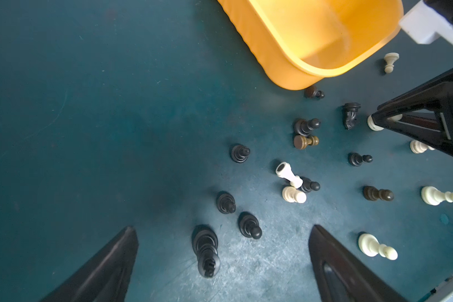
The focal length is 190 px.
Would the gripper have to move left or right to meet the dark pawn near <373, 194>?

Right

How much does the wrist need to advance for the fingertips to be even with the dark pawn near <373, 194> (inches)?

3.9 inches

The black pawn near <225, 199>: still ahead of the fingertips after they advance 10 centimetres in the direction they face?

No

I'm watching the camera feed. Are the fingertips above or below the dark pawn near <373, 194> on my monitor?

Below

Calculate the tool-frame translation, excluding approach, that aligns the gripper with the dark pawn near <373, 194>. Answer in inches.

6.8 inches right, then 2.6 inches down

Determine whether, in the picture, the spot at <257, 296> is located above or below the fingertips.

Below

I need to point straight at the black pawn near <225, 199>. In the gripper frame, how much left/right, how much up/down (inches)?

0.1 inches right, then 2.0 inches down

